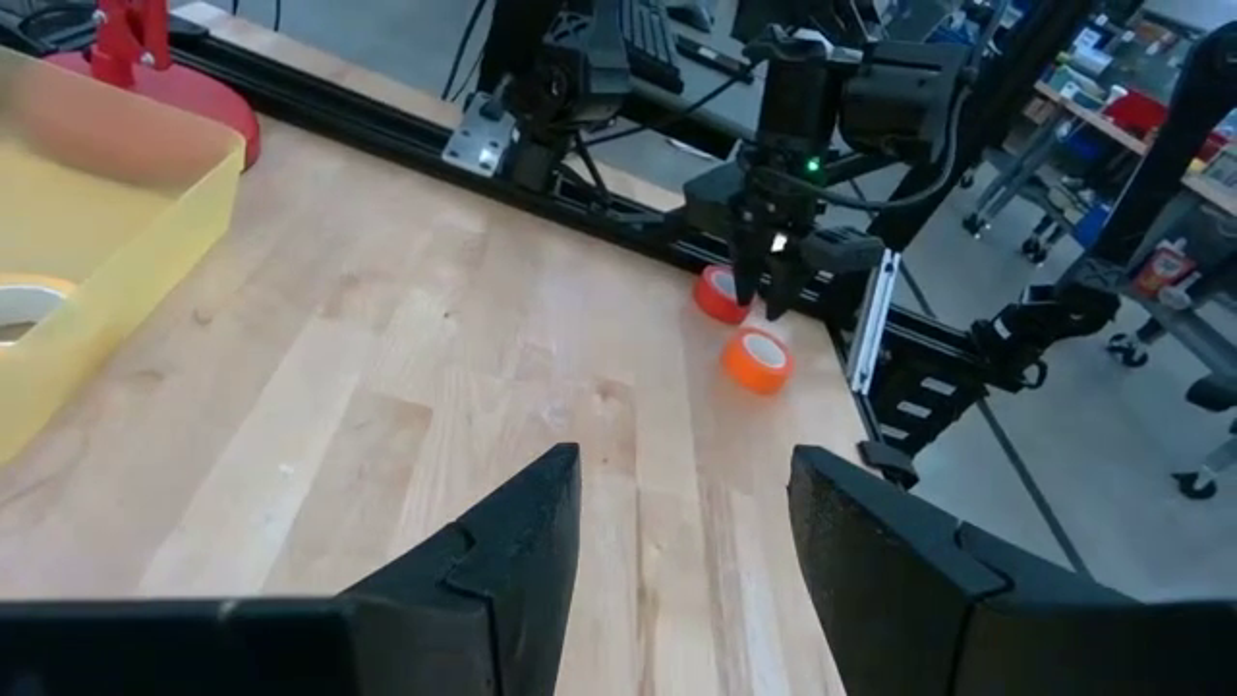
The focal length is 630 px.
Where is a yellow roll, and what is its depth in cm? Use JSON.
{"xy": [31, 292], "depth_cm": 31.3}
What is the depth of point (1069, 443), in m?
2.713
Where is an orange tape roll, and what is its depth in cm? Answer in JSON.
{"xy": [758, 360], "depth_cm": 54.3}
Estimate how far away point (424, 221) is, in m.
0.540
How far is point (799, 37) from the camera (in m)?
0.436
